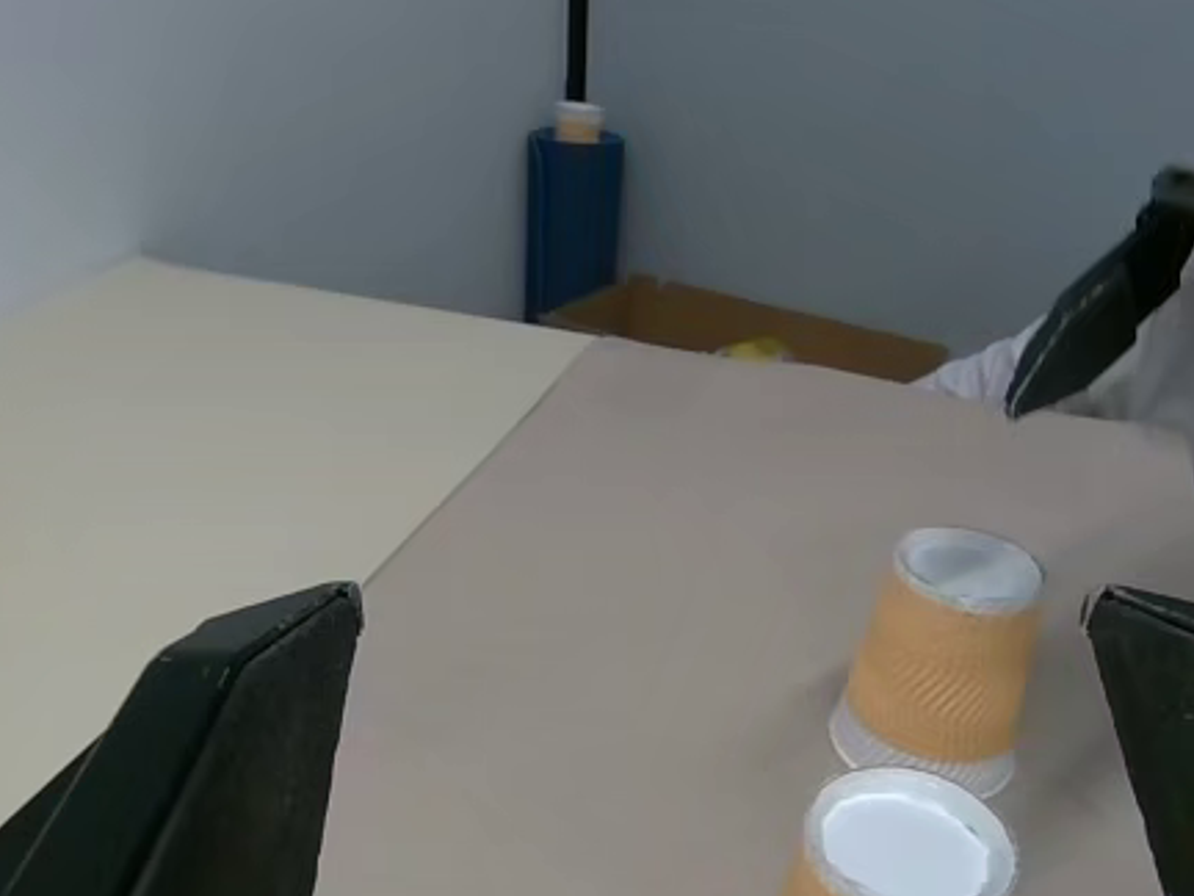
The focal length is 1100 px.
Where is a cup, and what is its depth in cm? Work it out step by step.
Position in the image: (938, 681)
Opposite edges: (867, 636), (1025, 674)
Size in the image = sqrt((1025 - 867)^2 + (674 - 636)^2) = 163 px
True size ≈ 5.7 cm
Distance = focal length * true size / size in the image = 1100 * 5.7 / 163 = 38.5 cm
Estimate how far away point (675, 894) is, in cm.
35.0
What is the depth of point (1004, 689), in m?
0.382
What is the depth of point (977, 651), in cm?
37.1
